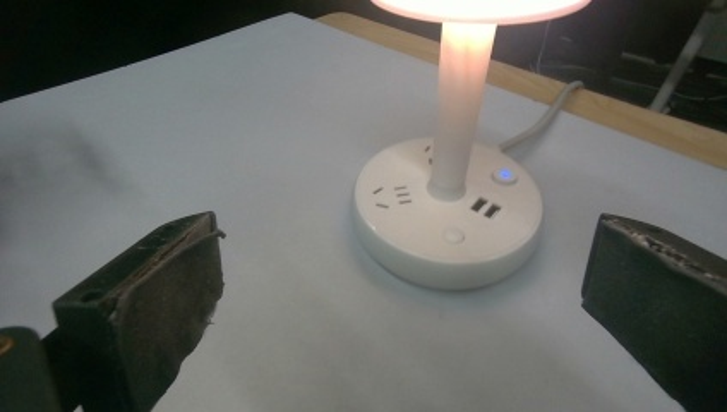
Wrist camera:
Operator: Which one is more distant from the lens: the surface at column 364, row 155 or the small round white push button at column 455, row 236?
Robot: The surface at column 364, row 155 is the farther one.
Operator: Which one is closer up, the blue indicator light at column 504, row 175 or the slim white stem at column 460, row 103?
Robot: The closer one is the slim white stem.
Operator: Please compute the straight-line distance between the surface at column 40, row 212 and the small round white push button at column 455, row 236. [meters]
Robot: approx 0.293 m
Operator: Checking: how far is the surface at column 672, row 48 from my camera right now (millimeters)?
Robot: I'd say 1489 mm.
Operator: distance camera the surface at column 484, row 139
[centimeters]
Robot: I'd estimate 31.8 cm.
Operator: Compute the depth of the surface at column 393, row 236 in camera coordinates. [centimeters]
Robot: About 20.6 cm from the camera.
